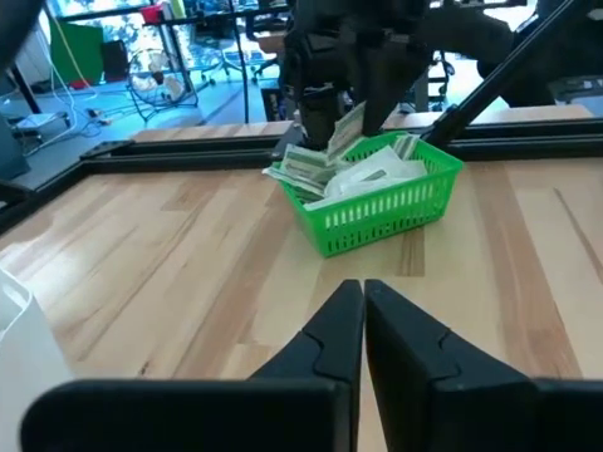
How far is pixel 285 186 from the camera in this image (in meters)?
0.377

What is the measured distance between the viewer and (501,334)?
263mm

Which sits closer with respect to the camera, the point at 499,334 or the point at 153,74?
the point at 499,334

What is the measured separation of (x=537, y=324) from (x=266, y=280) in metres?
0.210

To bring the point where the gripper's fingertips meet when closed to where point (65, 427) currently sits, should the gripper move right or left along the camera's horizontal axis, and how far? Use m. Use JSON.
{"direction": "left", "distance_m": 0.038}

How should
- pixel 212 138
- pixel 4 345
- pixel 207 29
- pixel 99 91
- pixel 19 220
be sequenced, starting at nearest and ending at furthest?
1. pixel 4 345
2. pixel 19 220
3. pixel 212 138
4. pixel 207 29
5. pixel 99 91

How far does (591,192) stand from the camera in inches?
15.25

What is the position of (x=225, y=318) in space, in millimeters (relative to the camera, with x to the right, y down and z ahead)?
(-59, 72, 323)

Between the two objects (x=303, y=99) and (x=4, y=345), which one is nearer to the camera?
(x=4, y=345)

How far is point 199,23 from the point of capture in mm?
4001

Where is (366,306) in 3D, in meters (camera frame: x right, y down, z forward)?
(0.014, 0.018, 0.090)

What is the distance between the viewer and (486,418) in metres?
0.041

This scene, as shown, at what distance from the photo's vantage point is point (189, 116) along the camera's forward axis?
150.55 inches

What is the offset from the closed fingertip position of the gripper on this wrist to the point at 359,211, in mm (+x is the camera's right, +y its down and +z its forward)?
(33, -32, 237)

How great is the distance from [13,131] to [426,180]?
428.7 centimetres

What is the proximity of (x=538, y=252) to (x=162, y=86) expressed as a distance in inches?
178.49

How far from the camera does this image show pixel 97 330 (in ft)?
1.100

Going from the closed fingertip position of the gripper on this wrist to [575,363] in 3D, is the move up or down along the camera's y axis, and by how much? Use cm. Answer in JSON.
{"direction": "down", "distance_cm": 6.4}

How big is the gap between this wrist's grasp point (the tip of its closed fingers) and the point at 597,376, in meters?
0.207

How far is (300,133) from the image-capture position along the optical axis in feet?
1.815

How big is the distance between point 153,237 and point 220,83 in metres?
4.534

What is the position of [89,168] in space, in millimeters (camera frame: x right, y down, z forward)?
(-323, -88, 641)

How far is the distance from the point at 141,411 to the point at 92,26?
4.976 m

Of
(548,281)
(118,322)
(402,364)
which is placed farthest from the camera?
(118,322)

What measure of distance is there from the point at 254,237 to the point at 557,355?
0.915 ft

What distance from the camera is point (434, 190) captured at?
1.179 feet

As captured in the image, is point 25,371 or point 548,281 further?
point 548,281
